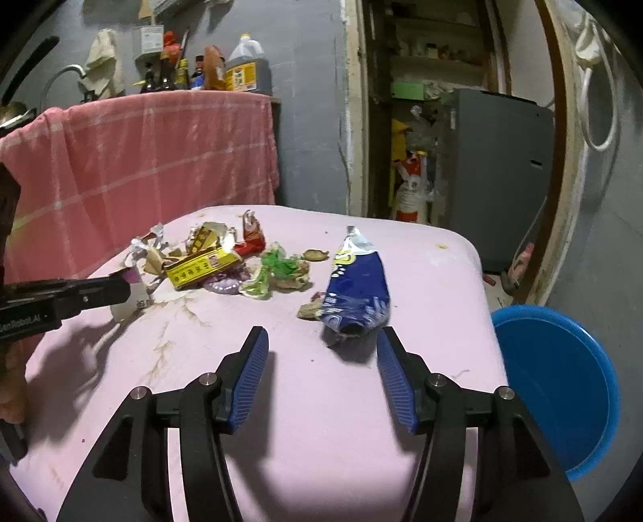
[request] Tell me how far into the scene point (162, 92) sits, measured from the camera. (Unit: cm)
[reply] Approximately 28.2 cm
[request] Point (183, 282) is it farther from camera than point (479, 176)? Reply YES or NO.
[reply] NO
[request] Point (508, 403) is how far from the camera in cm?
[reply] Approximately 5.3 cm
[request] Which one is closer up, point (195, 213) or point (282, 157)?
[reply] Point (195, 213)
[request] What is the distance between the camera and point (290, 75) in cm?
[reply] Approximately 56.9 cm
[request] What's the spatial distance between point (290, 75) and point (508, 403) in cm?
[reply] Approximately 81.7 cm
